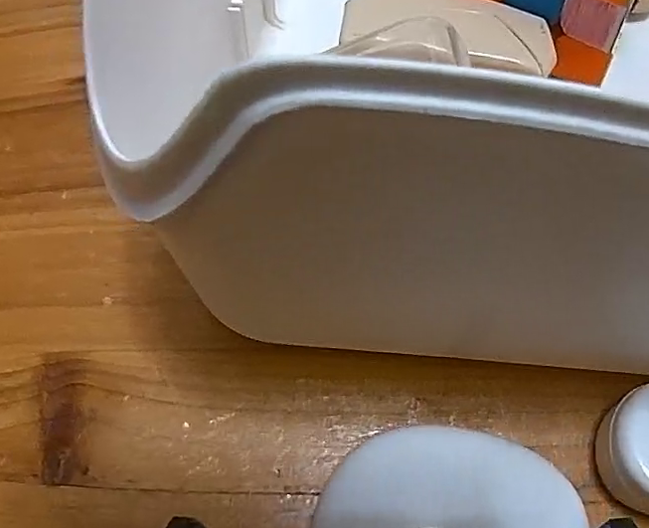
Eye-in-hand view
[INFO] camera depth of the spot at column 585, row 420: 5 in
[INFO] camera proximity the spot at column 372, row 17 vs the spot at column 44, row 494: the spot at column 44, row 494
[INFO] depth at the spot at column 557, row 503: 4 in
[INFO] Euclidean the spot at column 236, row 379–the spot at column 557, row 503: 3 in
